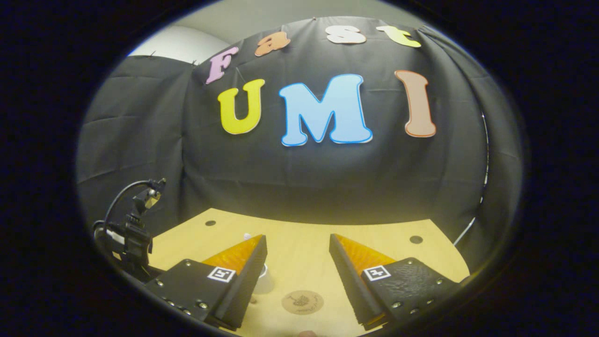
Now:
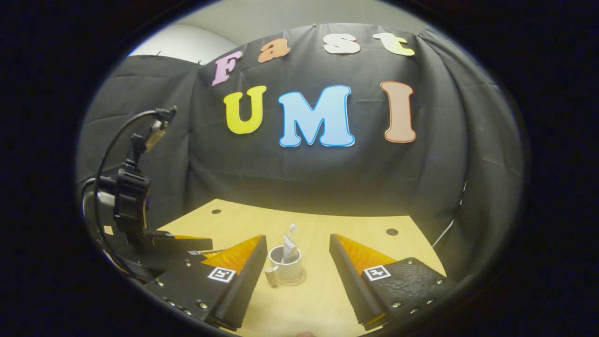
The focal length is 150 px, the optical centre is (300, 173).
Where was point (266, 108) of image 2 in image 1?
[265, 104]
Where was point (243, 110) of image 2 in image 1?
[239, 107]
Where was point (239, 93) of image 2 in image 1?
[235, 89]
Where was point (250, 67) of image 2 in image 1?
[247, 61]
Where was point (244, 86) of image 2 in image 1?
[240, 81]
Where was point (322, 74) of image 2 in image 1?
[328, 64]
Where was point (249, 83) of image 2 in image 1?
[246, 77]
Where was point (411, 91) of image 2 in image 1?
[425, 81]
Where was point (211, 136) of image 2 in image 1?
[205, 138]
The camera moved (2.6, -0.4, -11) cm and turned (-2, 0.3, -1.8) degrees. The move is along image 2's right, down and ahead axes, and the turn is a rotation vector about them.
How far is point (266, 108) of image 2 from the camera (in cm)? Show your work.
In image 1: (265, 104)
Lens distortion: too large to triangulate
Depth ≈ 70.6 cm
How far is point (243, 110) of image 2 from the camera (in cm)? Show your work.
In image 1: (239, 107)
Lens distortion: too large to triangulate
Depth ≈ 75.2 cm
